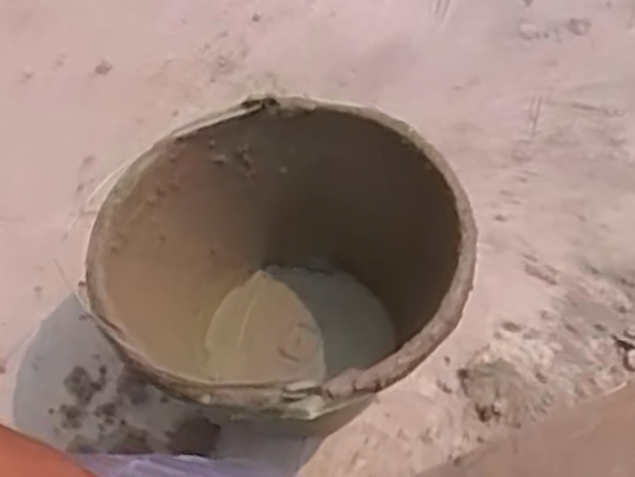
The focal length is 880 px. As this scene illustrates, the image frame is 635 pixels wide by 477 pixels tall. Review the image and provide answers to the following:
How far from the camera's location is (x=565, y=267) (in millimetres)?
766

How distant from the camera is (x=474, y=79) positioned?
893 millimetres

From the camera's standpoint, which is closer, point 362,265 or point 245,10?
point 362,265

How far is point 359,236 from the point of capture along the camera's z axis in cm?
72.3

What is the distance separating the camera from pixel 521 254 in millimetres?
776

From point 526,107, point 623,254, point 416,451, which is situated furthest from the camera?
point 526,107

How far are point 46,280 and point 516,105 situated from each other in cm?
47.3

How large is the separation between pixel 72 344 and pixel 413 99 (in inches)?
15.62

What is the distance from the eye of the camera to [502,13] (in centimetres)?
94.2

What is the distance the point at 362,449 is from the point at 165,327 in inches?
7.22

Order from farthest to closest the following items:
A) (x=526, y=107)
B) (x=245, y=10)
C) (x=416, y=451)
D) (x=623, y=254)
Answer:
(x=245, y=10)
(x=526, y=107)
(x=623, y=254)
(x=416, y=451)

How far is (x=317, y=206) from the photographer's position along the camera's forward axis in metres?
0.724

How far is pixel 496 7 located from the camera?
3.107 ft

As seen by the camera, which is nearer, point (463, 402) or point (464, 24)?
point (463, 402)

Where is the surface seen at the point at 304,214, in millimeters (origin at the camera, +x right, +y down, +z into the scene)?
(-10, -20, 736)

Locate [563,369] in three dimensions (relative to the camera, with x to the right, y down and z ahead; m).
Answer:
(0.200, 0.106, 0.711)

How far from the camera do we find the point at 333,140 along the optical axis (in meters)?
0.666

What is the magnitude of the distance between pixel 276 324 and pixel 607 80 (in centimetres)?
42.0

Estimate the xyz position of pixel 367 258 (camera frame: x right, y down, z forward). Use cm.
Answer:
(4.2, 1.6, 73.5)

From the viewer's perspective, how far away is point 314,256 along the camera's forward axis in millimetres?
763

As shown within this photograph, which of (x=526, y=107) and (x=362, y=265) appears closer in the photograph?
(x=362, y=265)

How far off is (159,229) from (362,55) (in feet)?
1.161

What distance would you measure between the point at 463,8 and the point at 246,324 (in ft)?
1.435
